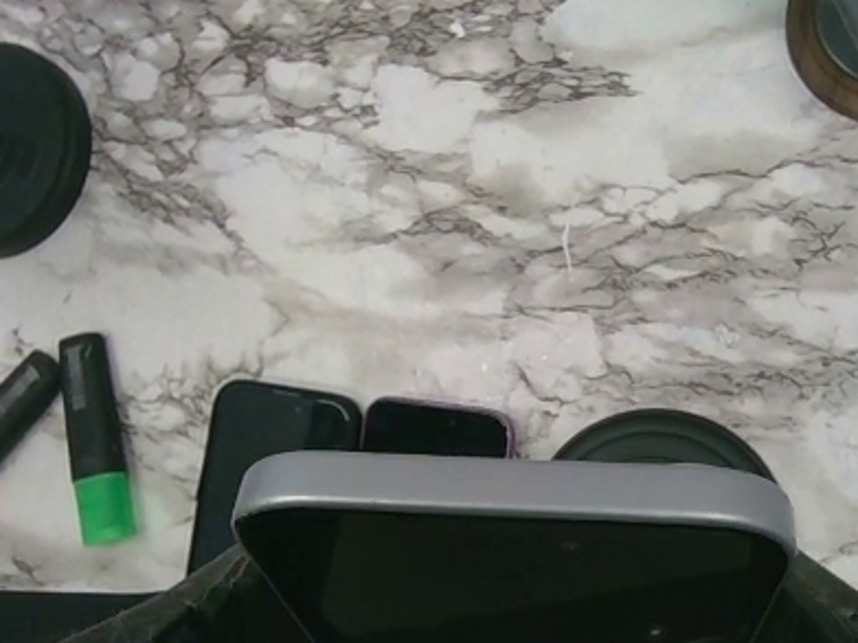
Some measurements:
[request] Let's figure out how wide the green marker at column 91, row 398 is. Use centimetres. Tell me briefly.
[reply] Around 2.5 cm, I'd say.
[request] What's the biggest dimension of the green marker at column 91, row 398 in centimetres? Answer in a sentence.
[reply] I make the green marker at column 91, row 398 about 10.5 cm.
